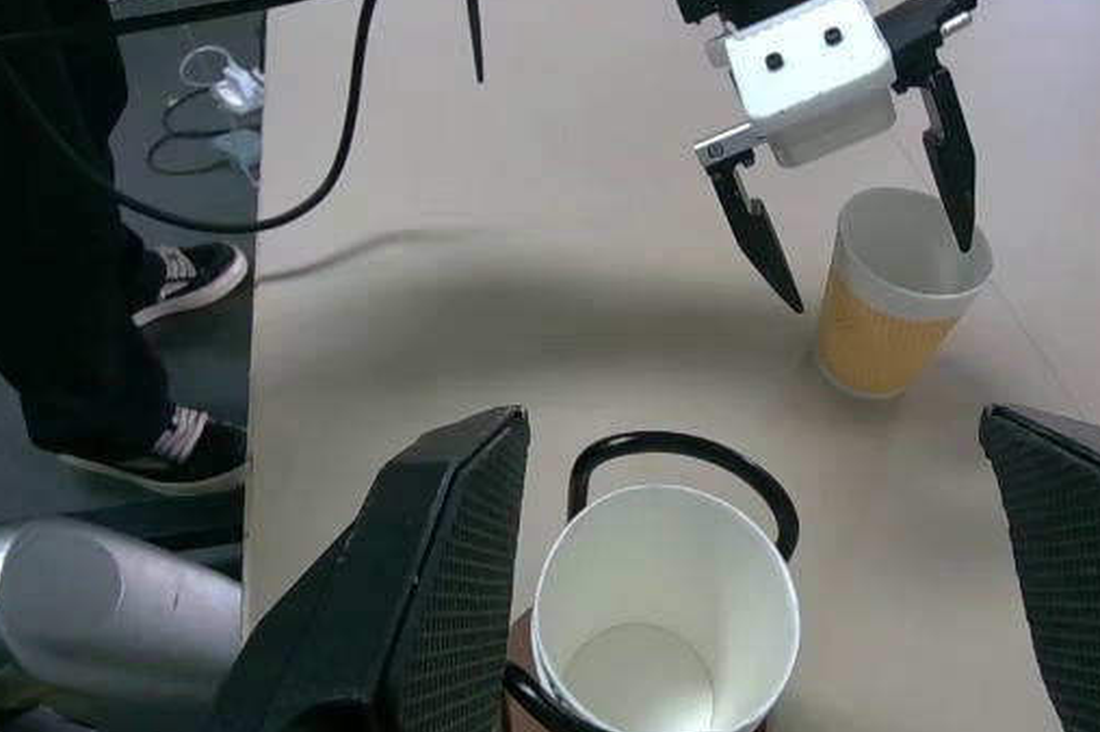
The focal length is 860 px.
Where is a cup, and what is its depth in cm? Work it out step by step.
Location: (884, 224)
Endpoints: (835, 258), (947, 333)
Apparent span = sqrt((947 - 835)^2 + (333 - 258)^2) = 135 px
Actual span: about 6.1 cm
Depth = focal length * actual span / apparent span = 860 * 6.1 / 135 = 38.9 cm
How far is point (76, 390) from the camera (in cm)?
101.6
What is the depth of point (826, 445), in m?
0.406
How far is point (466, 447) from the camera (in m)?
0.085
